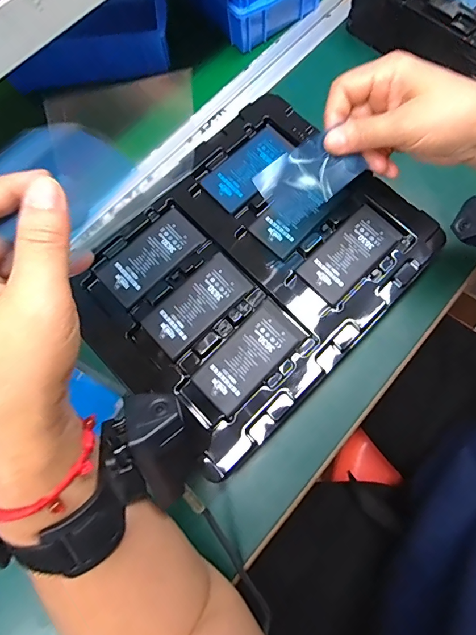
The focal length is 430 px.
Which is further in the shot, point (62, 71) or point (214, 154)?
point (62, 71)

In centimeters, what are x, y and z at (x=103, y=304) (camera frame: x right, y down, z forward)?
(-11.0, -1.2, 36.0)

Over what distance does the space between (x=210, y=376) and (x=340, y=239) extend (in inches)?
6.14

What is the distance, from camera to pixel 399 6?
1.330 ft

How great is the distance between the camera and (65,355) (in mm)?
179

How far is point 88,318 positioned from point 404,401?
36.5 cm

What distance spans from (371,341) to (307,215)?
0.14 meters

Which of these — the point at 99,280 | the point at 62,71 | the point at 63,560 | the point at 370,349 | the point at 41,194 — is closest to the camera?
the point at 41,194

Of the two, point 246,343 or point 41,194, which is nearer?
point 41,194

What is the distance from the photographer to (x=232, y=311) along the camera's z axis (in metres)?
0.35

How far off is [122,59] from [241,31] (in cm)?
13.7

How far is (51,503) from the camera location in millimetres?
202

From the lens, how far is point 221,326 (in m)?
0.35

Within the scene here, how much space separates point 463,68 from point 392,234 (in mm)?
221

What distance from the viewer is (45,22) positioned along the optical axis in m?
0.28

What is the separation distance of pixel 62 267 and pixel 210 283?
0.614ft

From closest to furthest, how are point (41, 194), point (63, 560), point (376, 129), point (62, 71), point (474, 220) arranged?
point (41, 194), point (63, 560), point (376, 129), point (474, 220), point (62, 71)

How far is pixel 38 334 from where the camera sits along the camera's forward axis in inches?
6.71

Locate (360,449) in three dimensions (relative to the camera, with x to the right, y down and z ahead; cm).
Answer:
(17.6, 18.6, 63.6)

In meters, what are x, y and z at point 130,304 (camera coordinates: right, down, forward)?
(-0.087, -0.012, 0.359)

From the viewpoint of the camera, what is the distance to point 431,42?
1.361ft

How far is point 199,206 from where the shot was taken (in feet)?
1.22

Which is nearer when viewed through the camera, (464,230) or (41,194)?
(41,194)
